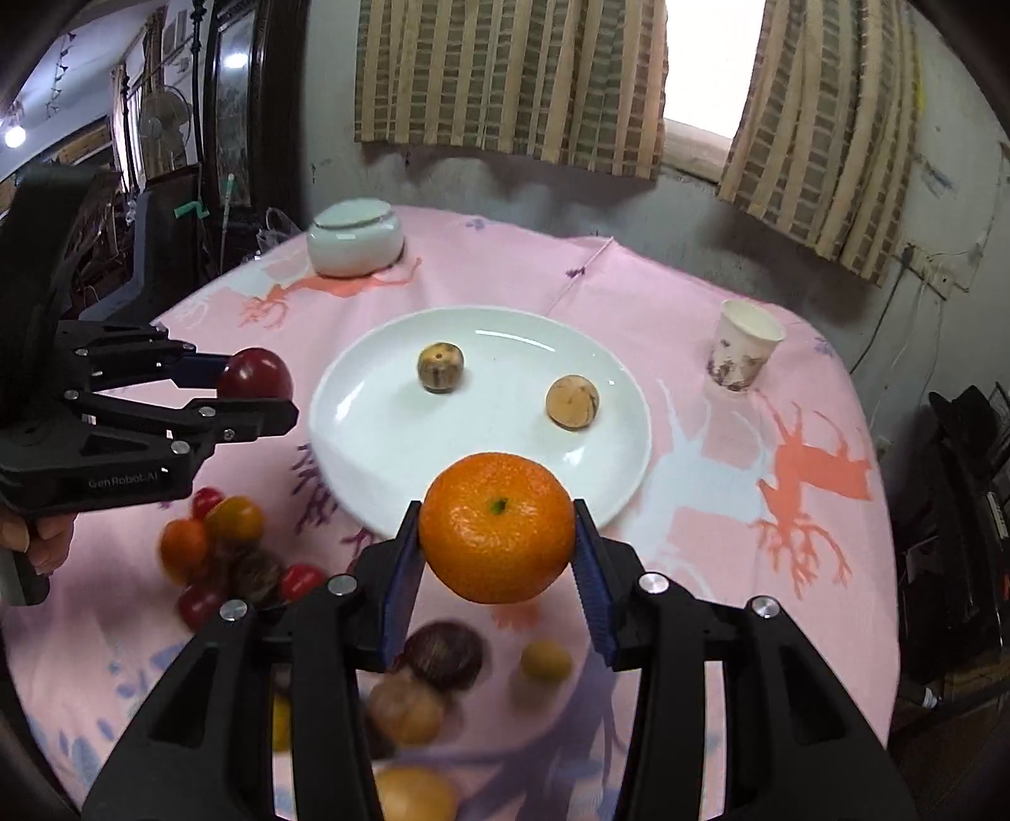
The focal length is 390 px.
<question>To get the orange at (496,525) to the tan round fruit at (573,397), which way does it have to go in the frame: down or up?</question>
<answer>up</answer>
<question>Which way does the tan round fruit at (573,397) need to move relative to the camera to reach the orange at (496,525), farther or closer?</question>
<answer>closer</answer>
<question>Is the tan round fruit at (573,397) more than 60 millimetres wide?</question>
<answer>no</answer>
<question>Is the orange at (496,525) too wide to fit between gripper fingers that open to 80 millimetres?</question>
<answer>no</answer>
